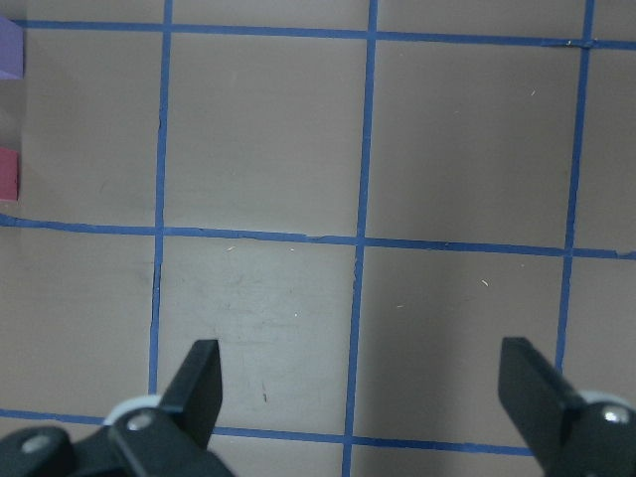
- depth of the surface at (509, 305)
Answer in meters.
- 0.538 meters
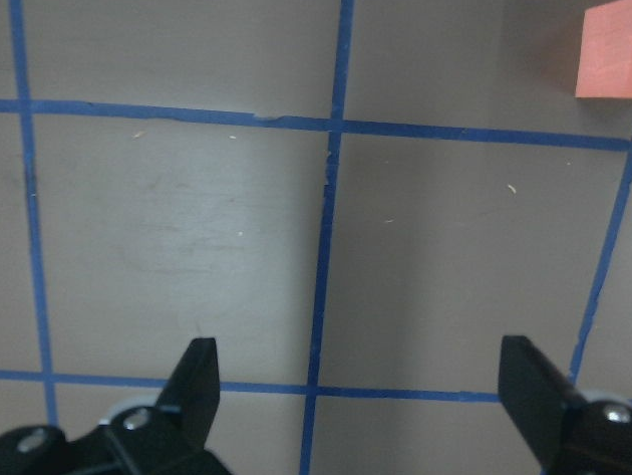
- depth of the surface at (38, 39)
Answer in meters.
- 0.346 meters
